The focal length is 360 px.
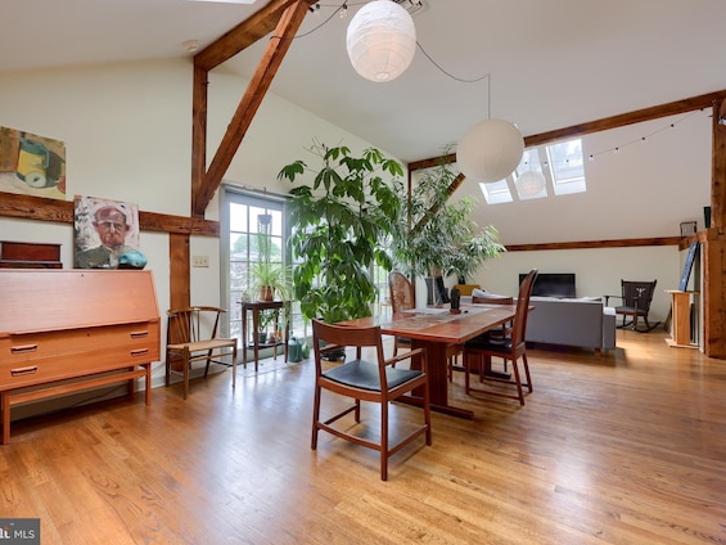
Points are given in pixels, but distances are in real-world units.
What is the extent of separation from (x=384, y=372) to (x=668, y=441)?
188cm

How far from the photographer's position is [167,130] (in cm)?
336

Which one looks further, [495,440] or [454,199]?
[454,199]

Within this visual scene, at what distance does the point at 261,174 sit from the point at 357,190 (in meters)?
1.15

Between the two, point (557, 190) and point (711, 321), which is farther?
point (557, 190)

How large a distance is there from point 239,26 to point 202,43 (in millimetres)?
455

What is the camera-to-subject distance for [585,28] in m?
3.03

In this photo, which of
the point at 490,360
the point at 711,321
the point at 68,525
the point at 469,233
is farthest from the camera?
the point at 469,233

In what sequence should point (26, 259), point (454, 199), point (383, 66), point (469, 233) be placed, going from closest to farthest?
point (383, 66)
point (26, 259)
point (469, 233)
point (454, 199)

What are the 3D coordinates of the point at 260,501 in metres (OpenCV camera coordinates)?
(-0.47, 1.05, 1.65)

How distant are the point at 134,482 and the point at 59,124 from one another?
2.63 meters

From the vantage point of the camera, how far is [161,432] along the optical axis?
2.37 meters

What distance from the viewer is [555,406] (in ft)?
9.16

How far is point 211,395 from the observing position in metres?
3.08

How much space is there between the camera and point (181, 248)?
3.49 m

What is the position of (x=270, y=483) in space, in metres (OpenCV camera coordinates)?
(-0.46, 1.05, 1.79)

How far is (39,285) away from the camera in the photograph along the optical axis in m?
2.43

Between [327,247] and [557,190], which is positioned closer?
[327,247]

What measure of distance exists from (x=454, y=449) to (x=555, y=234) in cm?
660

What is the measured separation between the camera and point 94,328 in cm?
258

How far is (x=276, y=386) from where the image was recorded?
10.9 feet

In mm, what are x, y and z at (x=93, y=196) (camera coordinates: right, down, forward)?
(-2181, -617, 2895)

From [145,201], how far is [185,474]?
7.89 feet
